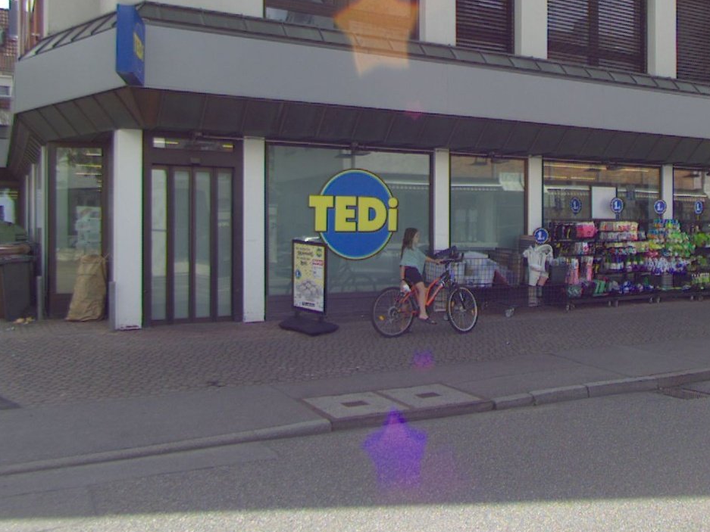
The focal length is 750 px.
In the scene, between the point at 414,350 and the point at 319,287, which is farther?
the point at 319,287

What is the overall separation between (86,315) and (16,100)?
3.08m

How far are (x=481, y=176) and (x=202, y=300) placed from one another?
4.95 m

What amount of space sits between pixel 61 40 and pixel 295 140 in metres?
3.26

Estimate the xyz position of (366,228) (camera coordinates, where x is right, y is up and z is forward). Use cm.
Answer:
(19, 57, 1153)

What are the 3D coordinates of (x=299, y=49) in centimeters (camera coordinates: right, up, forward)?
(-72, 274, 979)

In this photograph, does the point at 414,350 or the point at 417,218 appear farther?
the point at 417,218

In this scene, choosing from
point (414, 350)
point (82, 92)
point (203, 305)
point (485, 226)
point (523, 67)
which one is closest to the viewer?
point (414, 350)

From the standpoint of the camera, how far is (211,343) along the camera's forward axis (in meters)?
9.04

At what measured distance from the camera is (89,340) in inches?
356

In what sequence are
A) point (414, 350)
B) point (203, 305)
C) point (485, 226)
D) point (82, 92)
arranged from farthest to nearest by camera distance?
point (485, 226) → point (203, 305) → point (82, 92) → point (414, 350)

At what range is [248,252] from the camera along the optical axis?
10702 mm

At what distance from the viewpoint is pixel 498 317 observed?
36.1ft

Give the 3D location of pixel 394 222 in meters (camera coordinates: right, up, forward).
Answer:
(0.63, 0.66, 11.73)

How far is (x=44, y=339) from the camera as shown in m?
9.05

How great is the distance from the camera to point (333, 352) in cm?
869

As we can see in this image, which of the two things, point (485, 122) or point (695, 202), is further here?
point (695, 202)

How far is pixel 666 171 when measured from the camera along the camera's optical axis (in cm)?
1411

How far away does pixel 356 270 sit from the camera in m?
11.5

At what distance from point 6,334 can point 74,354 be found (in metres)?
1.53

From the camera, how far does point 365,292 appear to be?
1150cm

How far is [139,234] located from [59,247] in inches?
80.7

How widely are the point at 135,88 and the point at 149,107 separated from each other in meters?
0.33
